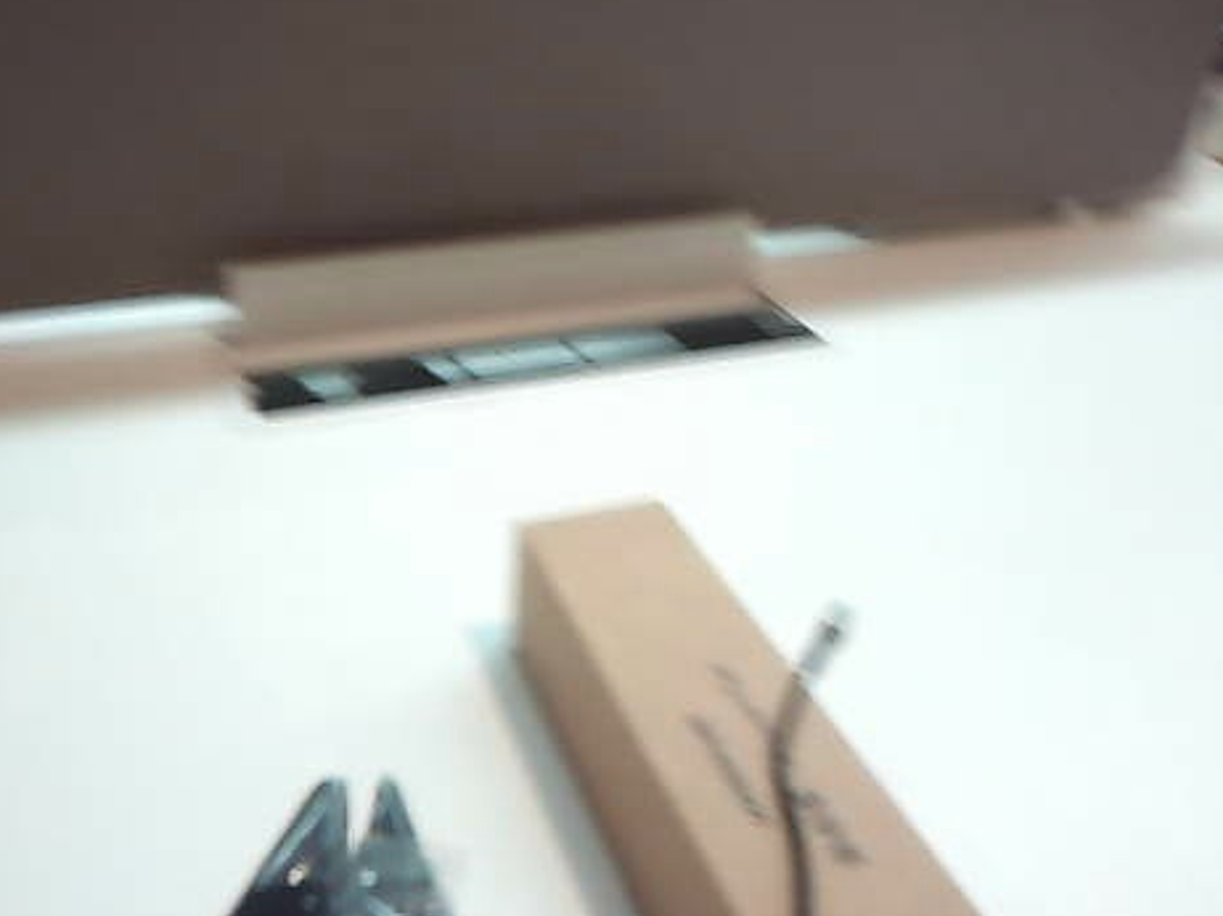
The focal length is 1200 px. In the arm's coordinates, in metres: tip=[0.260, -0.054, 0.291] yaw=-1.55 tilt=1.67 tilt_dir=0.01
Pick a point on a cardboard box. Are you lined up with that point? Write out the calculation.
Cardboard box: at (660, 684)
Where the gripper would land, going straight down: below the picture
Offset right in the picture ≈ 0.066 m
Offset up in the picture ≈ 0.259 m
Picture right, in the arm's axes = (cos(yaw), sin(yaw)) = (cos(-1.55), sin(-1.55)) = (0.021, -1.000)
Picture up, in the arm's axes = (-sin(yaw), cos(yaw)) = (1.000, 0.021)
Move = offset right · picture right + offset up · picture up = 0.066 · (0.021, -1.000) + 0.259 · (1.000, 0.021) = (0.260, -0.061) m
Goal = tip + move = (0.260, -0.054) + (0.260, -0.061) = (0.520, -0.115) m
Length of the move = √(0.260² + (-0.061)²) = 0.267 m
Lined up (within 0.02 m)? 0.267 ≥ 0.02, so no
